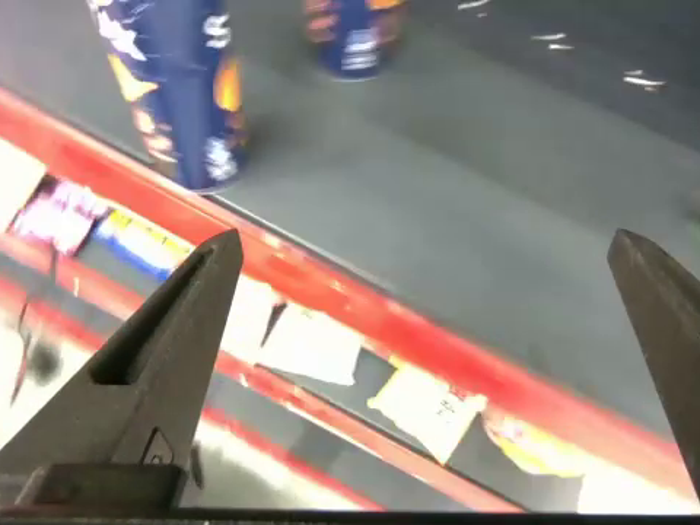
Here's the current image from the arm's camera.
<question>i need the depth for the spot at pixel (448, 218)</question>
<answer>Depth: 0.380 meters.</answer>
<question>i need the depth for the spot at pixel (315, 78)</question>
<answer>Depth: 0.452 meters.</answer>
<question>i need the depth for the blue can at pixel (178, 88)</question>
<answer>Depth: 0.276 meters.</answer>
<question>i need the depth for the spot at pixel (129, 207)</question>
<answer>Depth: 0.388 meters.</answer>
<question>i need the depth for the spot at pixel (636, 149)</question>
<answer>Depth: 0.443 meters.</answer>
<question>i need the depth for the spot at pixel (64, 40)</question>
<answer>Depth: 0.443 meters.</answer>
